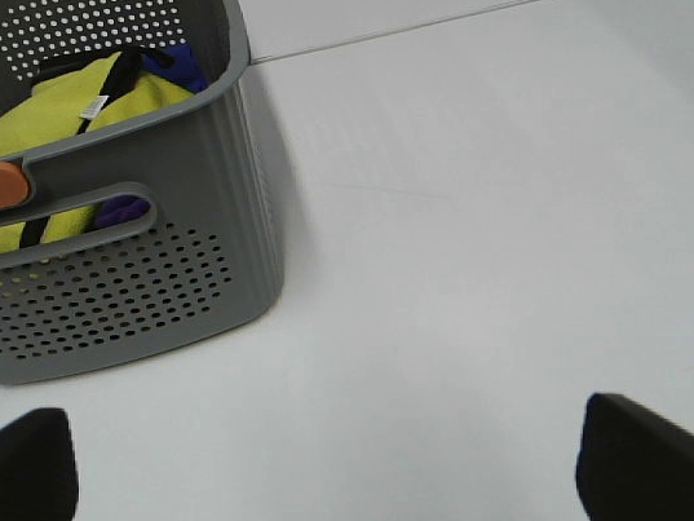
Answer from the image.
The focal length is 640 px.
From the fingertips, how far forward (along the gripper axis) is the yellow cloth at (66, 123)? 37.3 centimeters
distance left right from fingers to the yellow cloth at (66, 123)? Left 17.9 centimeters
